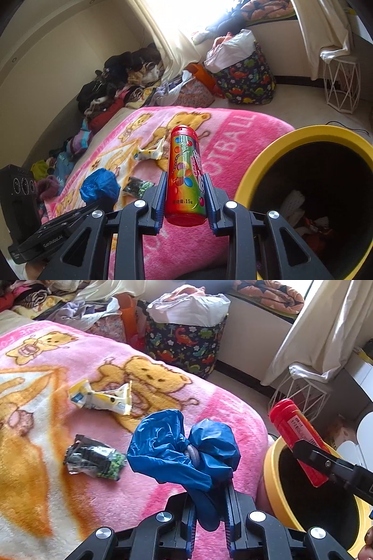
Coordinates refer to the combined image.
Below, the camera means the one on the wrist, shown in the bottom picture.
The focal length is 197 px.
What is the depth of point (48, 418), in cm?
22.1
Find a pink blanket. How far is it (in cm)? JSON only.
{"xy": [49, 501], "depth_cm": 15.3}
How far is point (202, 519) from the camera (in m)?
0.097
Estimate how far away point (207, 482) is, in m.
0.091
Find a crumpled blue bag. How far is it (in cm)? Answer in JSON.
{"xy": [176, 450], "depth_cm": 9.9}
